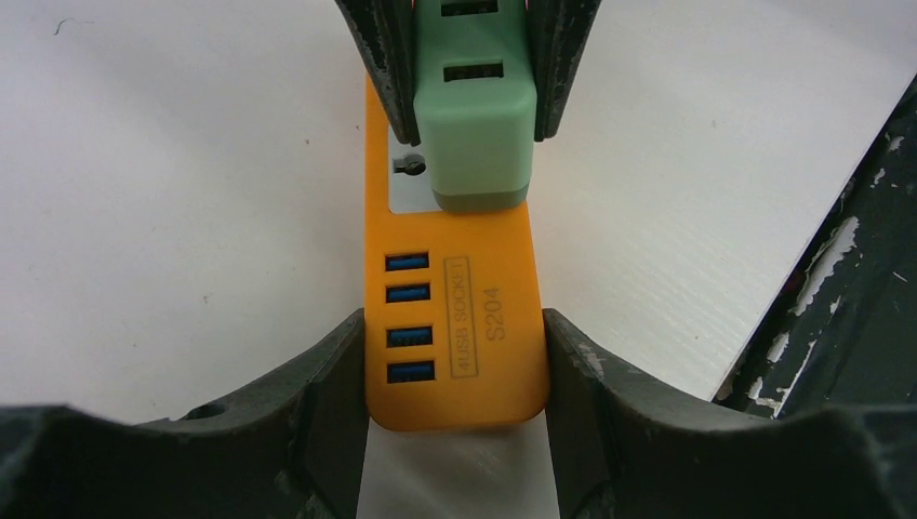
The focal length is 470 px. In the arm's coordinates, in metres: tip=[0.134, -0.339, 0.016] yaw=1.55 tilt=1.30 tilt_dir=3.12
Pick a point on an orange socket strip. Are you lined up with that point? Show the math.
Orange socket strip: at (456, 351)
Going straight down, the gripper lands at: (459, 319)
Error right in the picture ≈ -0.001 m
Error up in the picture ≈ -0.015 m
Picture right, in the arm's axes = (cos(yaw), sin(yaw)) = (cos(1.55), sin(1.55)) = (0.021, 1.000)
Picture up, in the arm's axes = (-sin(yaw), cos(yaw)) = (-1.000, 0.021)
Move = error right * picture right + error up * picture up = -0.001 * (0.021, 1.000) + (-0.015) * (-1.000, 0.021) = (0.015, -0.001) m
Goal = tip + move = (0.134, -0.339) + (0.015, -0.001) = (0.149, -0.340) m
Distance to move = sqrt(0.015^2 + (-0.001)^2) = 0.015 m
Lined up (within 0.02 m)? 0.015 < 0.02, so yes
